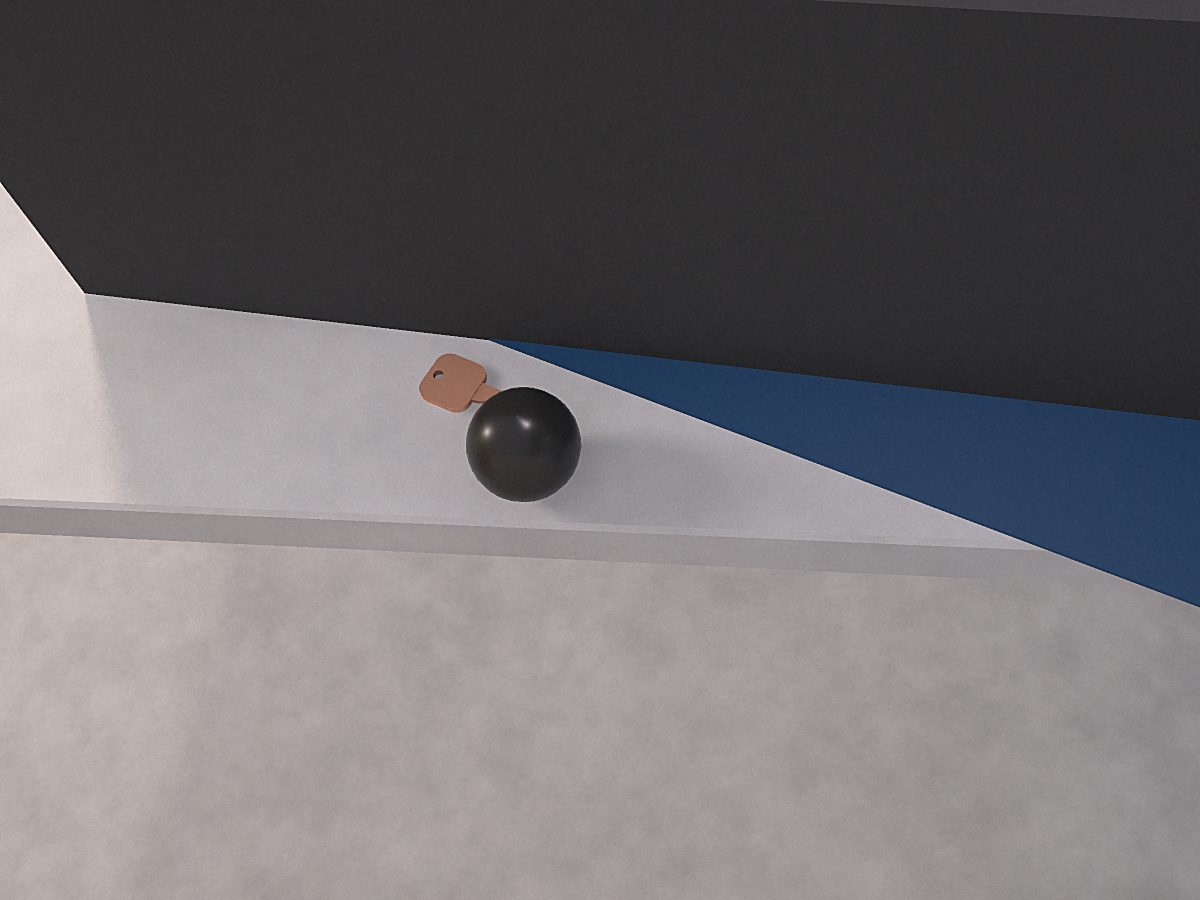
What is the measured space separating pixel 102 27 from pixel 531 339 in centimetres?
18.0

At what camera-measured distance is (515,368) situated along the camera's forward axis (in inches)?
18.72

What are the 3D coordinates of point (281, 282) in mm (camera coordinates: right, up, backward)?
(-121, 64, -479)

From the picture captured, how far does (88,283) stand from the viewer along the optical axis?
0.51 m

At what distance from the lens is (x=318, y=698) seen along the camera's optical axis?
3.705ft

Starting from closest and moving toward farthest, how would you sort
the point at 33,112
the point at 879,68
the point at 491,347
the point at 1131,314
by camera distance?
the point at 879,68
the point at 1131,314
the point at 33,112
the point at 491,347

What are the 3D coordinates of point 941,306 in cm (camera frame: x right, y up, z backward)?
(11.1, 4.6, -40.7)

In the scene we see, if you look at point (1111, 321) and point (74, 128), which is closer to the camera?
point (1111, 321)

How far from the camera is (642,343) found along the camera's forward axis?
1.519 ft

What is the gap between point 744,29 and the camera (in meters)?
0.33

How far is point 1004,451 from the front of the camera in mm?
433

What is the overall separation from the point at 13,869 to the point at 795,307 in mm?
961

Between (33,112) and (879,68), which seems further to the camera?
(33,112)

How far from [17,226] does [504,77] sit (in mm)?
289

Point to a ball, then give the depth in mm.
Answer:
(523, 444), 415 mm

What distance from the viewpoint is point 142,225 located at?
466 mm

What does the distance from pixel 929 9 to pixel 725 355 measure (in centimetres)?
17.0

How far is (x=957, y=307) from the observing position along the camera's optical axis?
1.332ft
